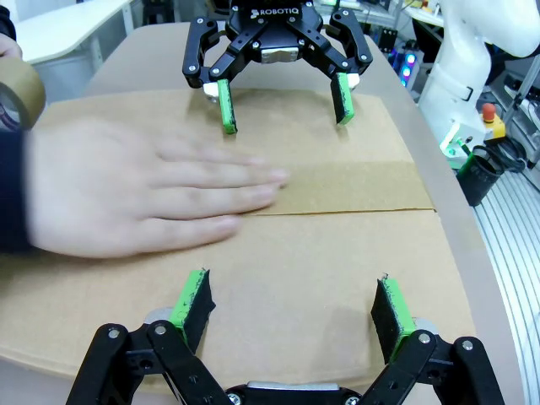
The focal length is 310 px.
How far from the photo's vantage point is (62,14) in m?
0.852

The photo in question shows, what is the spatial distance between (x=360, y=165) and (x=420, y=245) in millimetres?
76

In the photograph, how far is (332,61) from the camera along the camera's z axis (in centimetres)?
22.8

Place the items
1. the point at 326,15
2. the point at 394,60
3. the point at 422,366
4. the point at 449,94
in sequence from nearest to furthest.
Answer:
1. the point at 422,366
2. the point at 449,94
3. the point at 326,15
4. the point at 394,60

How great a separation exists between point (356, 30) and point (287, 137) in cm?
12.0

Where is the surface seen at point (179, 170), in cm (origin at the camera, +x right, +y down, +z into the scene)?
(-5.4, -2.1, 17.5)

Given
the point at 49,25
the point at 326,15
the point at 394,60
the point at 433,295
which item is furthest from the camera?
the point at 394,60

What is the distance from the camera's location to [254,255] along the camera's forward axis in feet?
0.530

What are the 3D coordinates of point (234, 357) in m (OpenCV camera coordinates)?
(-0.016, 0.068, 0.126)

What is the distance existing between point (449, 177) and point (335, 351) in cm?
34.1

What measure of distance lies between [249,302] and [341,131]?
0.161 metres

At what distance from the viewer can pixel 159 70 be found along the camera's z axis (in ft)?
1.604

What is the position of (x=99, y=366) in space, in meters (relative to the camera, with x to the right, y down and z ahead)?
(-0.051, 0.047, 0.072)

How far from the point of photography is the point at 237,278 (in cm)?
15.2

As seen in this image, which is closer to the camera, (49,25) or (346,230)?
(346,230)

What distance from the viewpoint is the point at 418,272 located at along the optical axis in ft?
0.515

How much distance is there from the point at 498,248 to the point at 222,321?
0.563m

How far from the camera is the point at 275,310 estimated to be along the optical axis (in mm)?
142

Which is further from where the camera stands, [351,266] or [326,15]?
[326,15]

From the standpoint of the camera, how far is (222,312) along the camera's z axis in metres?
0.139

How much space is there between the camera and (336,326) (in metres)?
0.138

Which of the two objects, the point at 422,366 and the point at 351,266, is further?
the point at 351,266

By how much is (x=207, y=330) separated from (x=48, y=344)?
0.089 meters
